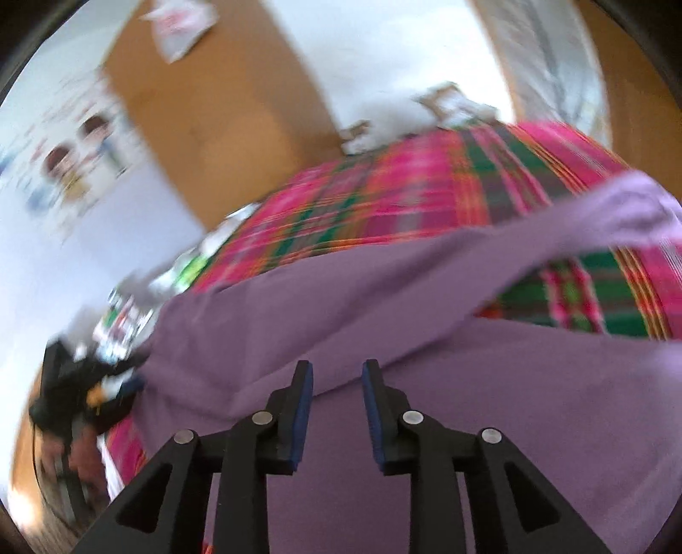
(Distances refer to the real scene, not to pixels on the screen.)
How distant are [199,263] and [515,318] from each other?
2.952 ft

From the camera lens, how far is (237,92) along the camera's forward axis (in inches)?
28.78

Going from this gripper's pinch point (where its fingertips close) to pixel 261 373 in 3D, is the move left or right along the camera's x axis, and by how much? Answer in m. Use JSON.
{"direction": "left", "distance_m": 0.060}

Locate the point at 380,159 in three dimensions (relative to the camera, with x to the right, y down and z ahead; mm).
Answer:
(83, -275, 459)

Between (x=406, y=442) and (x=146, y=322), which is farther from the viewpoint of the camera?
(x=146, y=322)

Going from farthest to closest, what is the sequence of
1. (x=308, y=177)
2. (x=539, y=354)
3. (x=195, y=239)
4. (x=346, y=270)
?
(x=195, y=239)
(x=308, y=177)
(x=346, y=270)
(x=539, y=354)

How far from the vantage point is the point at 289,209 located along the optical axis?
460mm

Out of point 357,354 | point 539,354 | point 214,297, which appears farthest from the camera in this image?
point 214,297

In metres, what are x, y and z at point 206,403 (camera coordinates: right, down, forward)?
(-0.109, 0.086, 0.184)

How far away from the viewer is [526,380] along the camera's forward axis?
0.10m

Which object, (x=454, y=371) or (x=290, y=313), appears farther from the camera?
(x=290, y=313)

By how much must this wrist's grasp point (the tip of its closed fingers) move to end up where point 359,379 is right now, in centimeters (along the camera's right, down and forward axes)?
(1.1, 1.3, 2.6)

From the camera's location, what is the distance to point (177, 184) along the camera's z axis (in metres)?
1.18

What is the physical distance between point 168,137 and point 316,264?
1.37 m

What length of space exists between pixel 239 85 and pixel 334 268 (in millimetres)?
1020

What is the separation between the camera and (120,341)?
74.6 cm

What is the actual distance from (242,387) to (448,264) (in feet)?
0.58

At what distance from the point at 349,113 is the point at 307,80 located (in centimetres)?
31.1

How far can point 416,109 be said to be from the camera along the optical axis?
1.07 metres

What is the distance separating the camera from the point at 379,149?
1.704 ft

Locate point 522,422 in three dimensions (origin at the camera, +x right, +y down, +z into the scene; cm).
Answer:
(8.8, 5.9, 9.2)

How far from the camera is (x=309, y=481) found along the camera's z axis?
0.12 meters

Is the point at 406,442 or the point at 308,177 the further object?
the point at 308,177

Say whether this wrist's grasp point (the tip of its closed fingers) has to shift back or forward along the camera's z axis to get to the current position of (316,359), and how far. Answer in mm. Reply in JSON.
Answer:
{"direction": "forward", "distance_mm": 41}

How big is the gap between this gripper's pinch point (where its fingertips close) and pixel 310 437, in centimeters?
5.1

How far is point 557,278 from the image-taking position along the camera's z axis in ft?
0.45

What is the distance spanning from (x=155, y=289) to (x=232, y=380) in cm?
115.4
